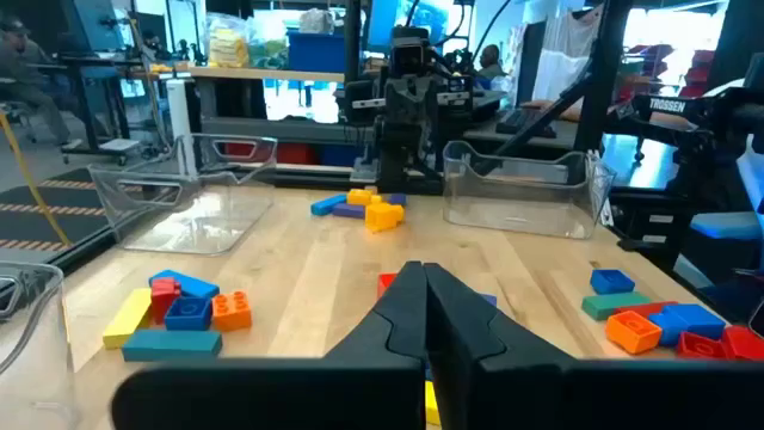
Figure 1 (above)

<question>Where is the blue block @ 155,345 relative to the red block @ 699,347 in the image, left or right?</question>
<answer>left</answer>
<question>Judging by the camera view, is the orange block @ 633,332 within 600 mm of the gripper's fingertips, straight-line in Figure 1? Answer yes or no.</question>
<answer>yes</answer>
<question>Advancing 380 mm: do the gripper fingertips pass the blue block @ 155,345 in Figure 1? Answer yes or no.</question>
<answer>yes</answer>
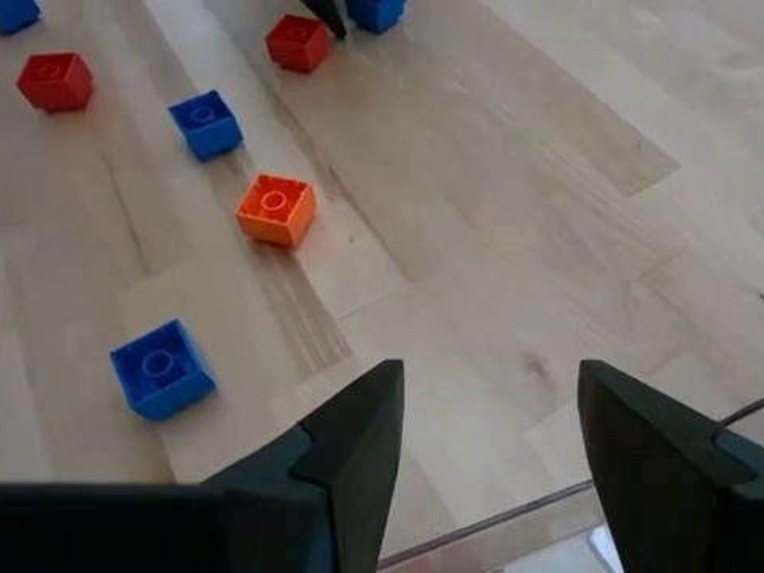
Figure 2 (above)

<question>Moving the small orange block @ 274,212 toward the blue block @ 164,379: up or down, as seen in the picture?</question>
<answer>down</answer>
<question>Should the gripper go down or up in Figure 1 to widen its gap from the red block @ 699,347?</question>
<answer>up</answer>
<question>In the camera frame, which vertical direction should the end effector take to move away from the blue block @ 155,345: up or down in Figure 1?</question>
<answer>up</answer>
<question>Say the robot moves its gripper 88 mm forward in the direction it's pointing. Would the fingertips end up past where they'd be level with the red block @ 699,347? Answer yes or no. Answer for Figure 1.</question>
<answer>no</answer>
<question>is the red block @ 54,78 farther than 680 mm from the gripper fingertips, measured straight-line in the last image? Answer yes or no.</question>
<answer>no</answer>
